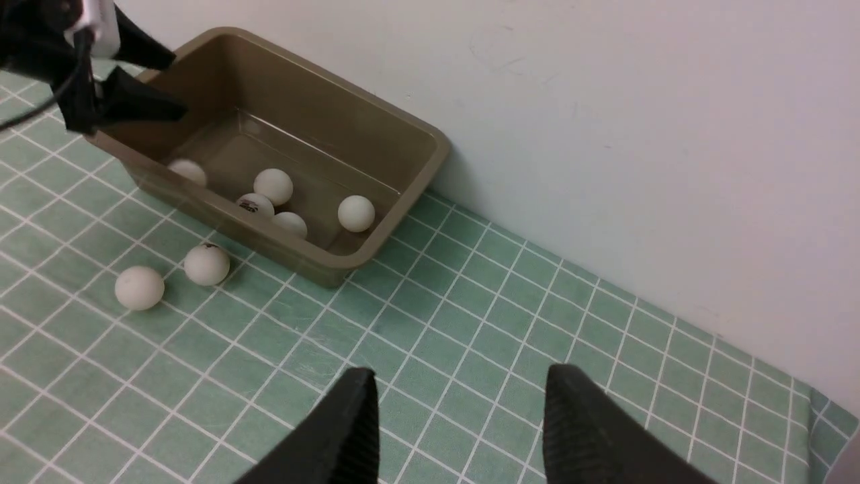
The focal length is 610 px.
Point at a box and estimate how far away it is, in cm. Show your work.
Position in the image: (279, 115)
Endpoints: (222, 233), (312, 64)
Size in the image = √((312 − 222)² + (233 − 64)²) = 191 px
True size ≈ 21.4 cm
Distance = focal length × true size / size in the image = 610 × 21.4 / 191 = 68.3 cm
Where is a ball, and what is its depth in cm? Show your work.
Position in the image: (138, 288)
Endpoints: (139, 265), (139, 310)
Size in the image = 310 − 265 = 45 px
True size ≈ 3.9 cm
Distance = focal length × true size / size in the image = 610 × 3.9 / 45 = 52.9 cm
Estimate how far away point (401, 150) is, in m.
0.685
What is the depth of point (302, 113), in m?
0.708
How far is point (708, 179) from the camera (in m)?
0.574
